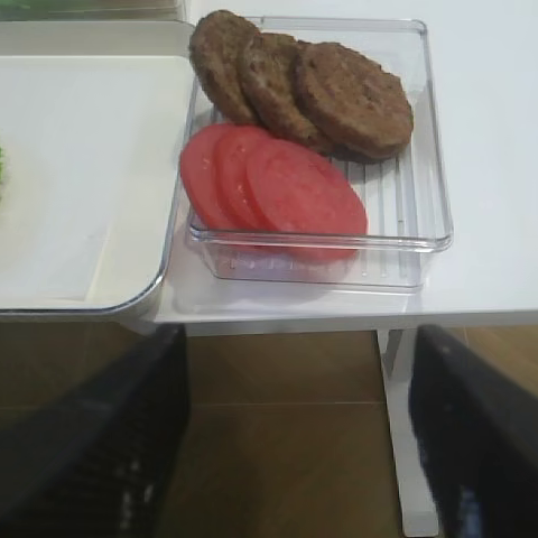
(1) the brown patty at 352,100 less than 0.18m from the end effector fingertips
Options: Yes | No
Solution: No
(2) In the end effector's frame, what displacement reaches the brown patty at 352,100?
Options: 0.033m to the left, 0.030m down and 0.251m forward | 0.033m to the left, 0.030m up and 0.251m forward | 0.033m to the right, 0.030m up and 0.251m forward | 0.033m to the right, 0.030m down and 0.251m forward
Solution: 0.033m to the right, 0.030m up and 0.251m forward
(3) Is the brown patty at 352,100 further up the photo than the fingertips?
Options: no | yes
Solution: yes
